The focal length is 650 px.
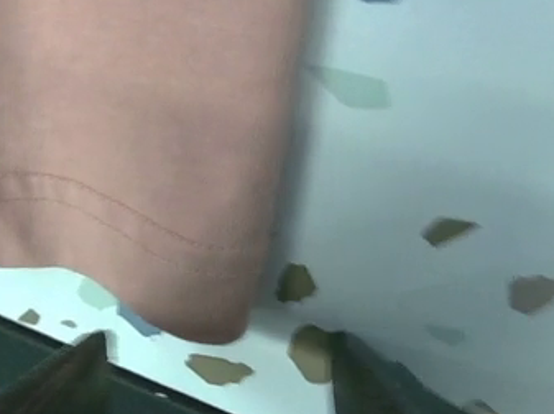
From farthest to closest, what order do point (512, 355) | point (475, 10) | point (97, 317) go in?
point (97, 317), point (512, 355), point (475, 10)

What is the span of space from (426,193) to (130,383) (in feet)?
0.36

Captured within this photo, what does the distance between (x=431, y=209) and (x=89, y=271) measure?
0.08m

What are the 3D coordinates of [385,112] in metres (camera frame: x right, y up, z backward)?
(0.019, 0.016, -0.118)

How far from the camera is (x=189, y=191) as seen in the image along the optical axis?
13.5cm

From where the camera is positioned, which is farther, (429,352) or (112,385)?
(112,385)

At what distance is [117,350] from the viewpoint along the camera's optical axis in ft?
0.59

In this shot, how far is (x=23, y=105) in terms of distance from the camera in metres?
0.14

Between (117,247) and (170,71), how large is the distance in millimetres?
43

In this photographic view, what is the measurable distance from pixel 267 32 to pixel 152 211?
46 mm

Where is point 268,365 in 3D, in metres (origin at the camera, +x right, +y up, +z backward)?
(-0.002, -0.040, -0.162)

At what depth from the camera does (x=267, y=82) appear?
4.76 inches

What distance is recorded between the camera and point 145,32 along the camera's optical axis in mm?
126

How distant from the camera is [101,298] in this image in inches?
6.78

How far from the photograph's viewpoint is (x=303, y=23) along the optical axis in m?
0.12

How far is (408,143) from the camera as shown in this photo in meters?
0.12

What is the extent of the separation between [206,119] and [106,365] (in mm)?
58

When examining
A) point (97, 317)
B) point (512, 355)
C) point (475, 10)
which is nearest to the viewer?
point (475, 10)

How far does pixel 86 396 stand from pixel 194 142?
5.4cm

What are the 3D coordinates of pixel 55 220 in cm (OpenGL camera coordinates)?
(-5.3, -0.3, -15.1)

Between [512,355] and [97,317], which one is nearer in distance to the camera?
[512,355]

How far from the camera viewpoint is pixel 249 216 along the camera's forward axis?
0.13m
